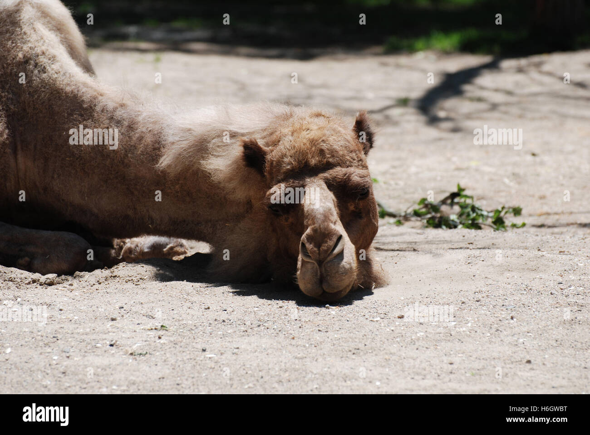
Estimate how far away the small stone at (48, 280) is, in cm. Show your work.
Opposite edges: (39, 279), (57, 279)
Physical size ~ 12.4 cm
Size in the image = 57 - 39 = 18 px
Focal length ~ 660 px
Distance from the camera = focal length * physical size / size in the image = 660 * 12.4 / 18 = 454.7 cm
